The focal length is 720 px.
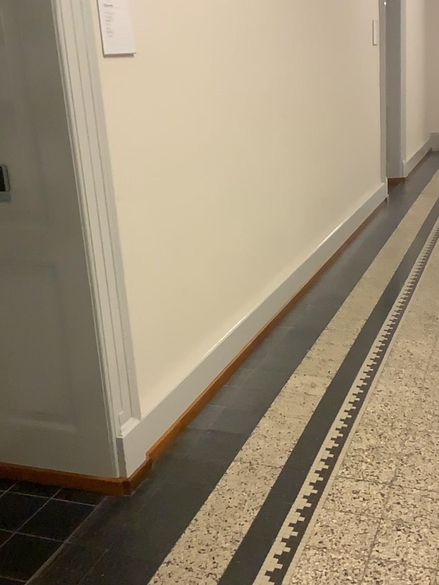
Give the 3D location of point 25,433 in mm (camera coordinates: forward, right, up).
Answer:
(2783, -732, -533)

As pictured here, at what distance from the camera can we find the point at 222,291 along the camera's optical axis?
11.8 ft

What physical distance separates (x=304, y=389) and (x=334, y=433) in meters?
0.45

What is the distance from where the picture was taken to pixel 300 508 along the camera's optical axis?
247cm

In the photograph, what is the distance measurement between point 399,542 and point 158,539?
77 cm

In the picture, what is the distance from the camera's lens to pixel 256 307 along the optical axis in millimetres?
4030

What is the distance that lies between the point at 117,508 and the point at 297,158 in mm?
2704

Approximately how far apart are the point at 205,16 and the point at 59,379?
1.73 m

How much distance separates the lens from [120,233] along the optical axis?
8.55ft

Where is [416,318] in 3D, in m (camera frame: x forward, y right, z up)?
(4.06, 1.11, -0.15)

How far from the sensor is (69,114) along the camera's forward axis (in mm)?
2301

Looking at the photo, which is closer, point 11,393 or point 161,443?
point 11,393

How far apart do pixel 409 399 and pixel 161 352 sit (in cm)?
111

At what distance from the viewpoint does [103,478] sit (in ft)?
8.84

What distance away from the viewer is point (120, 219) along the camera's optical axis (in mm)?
2612

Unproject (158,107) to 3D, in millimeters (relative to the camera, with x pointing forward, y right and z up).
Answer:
(2835, -243, 730)

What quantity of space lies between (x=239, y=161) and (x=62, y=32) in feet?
5.16

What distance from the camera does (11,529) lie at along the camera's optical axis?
2.50 meters

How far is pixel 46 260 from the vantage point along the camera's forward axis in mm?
2483
